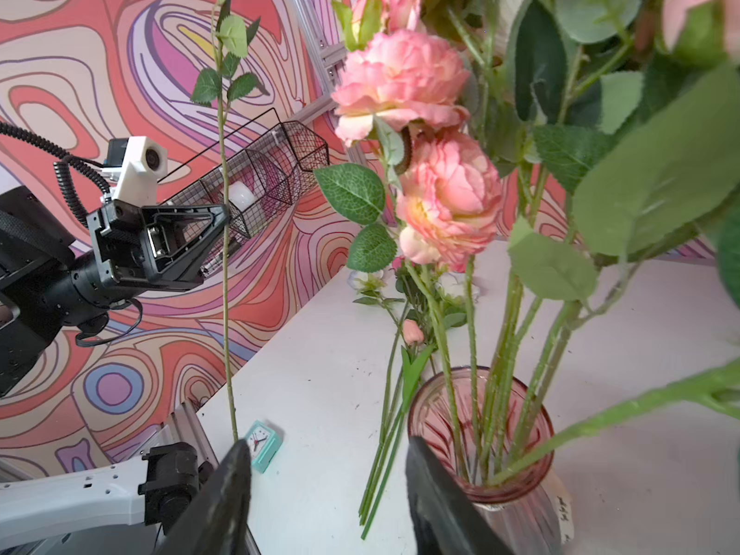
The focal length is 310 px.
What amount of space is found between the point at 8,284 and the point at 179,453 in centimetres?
30.8

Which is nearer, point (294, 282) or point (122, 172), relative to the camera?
point (122, 172)

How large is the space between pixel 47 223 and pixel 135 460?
32.3 cm

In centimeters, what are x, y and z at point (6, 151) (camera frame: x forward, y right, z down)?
(42.2, -59.5, -19.6)

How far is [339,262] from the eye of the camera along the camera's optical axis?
3.154ft

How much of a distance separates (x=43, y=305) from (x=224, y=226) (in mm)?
190

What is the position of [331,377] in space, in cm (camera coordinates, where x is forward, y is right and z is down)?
(60.9, -8.1, 18.5)

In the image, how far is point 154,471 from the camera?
387 mm

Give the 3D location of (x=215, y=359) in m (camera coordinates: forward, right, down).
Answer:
(0.741, -0.397, 0.196)

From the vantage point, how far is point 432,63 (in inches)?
6.45

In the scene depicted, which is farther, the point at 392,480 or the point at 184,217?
the point at 392,480

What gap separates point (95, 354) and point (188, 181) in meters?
0.388

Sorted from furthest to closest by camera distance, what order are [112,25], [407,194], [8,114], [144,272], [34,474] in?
[34,474], [112,25], [8,114], [144,272], [407,194]

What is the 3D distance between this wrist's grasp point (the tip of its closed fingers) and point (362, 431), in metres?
0.453

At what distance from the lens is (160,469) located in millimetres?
389

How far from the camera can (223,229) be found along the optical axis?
0.883ft

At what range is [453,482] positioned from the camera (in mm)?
76

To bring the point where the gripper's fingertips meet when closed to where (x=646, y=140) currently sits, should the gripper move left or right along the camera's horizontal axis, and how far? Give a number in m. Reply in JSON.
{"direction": "right", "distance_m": 0.114}

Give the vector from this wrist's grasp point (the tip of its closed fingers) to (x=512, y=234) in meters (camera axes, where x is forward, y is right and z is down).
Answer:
(0.071, 0.083, -0.070)

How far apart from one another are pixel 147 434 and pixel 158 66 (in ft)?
2.457

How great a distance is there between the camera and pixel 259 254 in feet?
2.537

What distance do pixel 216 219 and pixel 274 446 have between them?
41.3 centimetres

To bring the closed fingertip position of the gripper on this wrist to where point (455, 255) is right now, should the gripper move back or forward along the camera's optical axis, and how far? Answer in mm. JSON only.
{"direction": "forward", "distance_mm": 112}

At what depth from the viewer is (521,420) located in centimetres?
24.6

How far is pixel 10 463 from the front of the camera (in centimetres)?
49.2

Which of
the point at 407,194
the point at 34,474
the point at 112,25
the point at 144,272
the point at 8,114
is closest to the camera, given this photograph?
the point at 407,194
